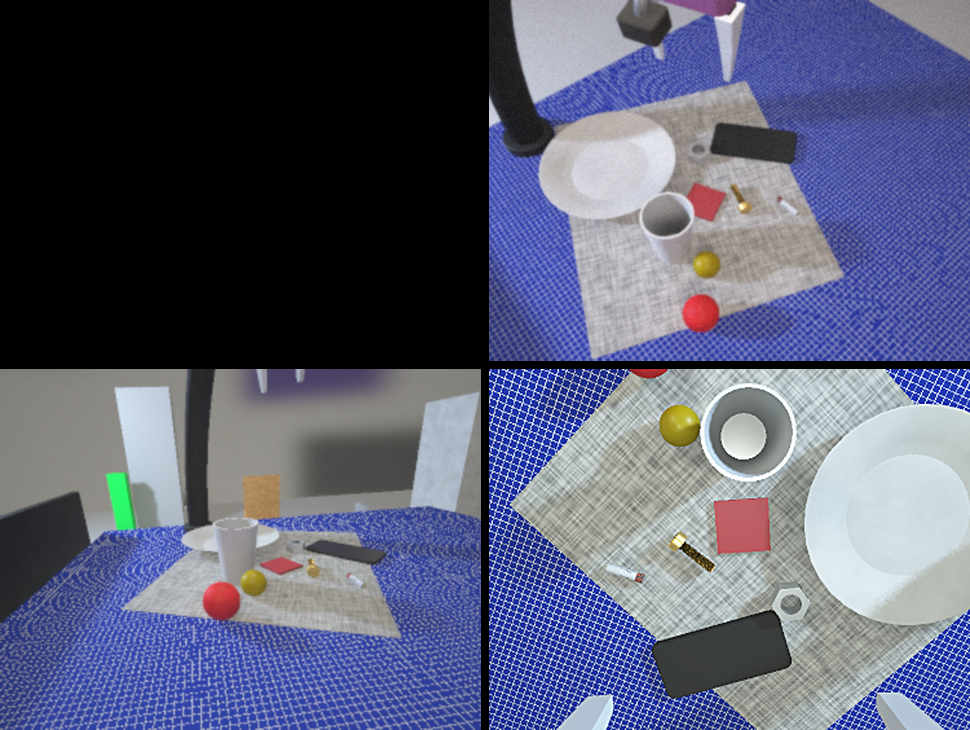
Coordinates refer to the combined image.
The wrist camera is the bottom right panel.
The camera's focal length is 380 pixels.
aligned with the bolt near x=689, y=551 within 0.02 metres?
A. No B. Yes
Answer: A
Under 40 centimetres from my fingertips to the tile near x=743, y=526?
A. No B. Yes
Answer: B
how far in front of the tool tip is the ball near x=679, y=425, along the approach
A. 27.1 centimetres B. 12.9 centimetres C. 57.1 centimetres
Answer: A
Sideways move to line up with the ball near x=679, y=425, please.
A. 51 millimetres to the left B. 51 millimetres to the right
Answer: A
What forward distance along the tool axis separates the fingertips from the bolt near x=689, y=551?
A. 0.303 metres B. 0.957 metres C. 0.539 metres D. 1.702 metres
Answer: A
